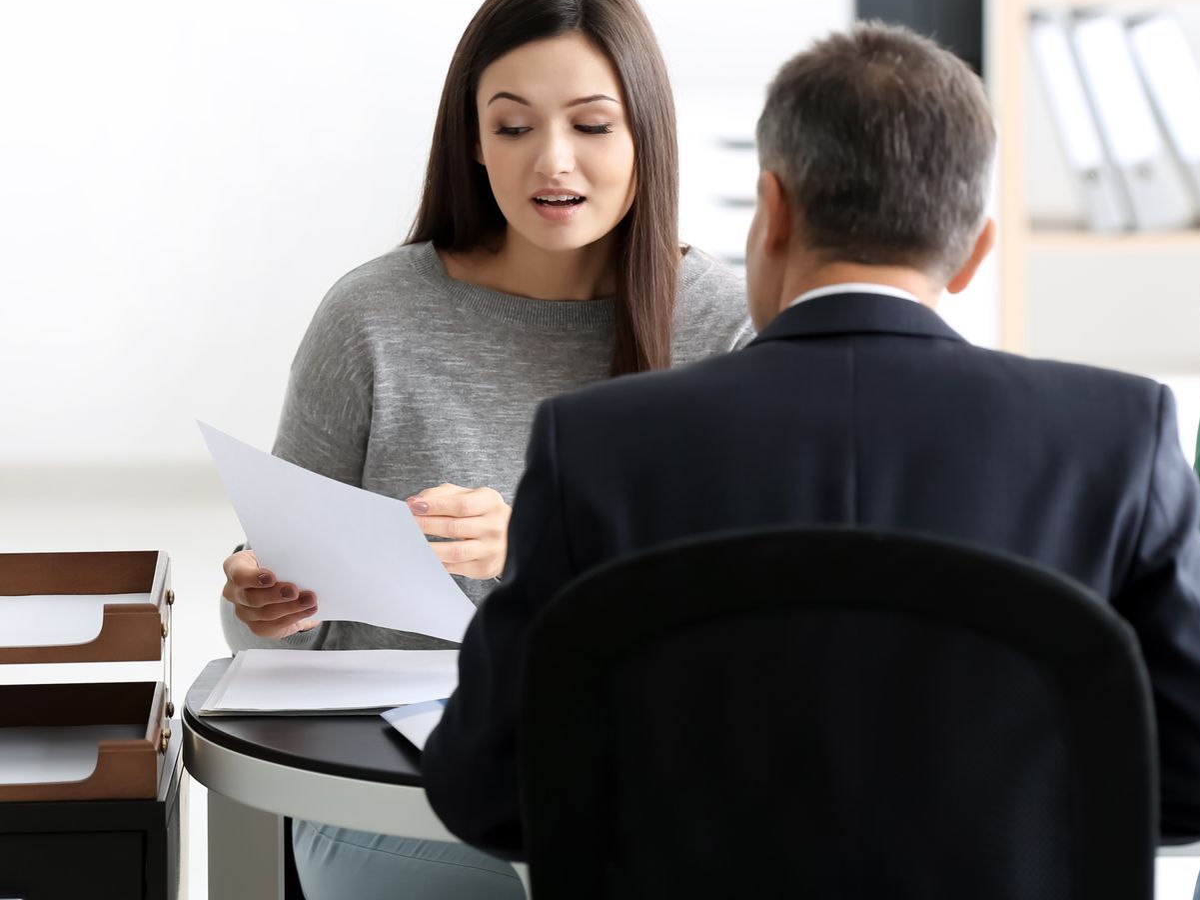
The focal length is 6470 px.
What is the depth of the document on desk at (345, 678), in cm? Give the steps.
Opposite edges: (219, 681), (457, 681)
True span ≈ 19.8 cm
Apparent span = 457 - 219 = 238 px
Depth = focal length · true span / apparent span = 6470 · 19.8 / 238 = 538.3 cm
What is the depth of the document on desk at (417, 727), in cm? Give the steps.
Opposite edges: (381, 716), (441, 716)
True span ≈ 4.9 cm
Apparent span = 441 - 381 = 60 px
Depth = focal length · true span / apparent span = 6470 · 4.9 / 60 = 528.4 cm
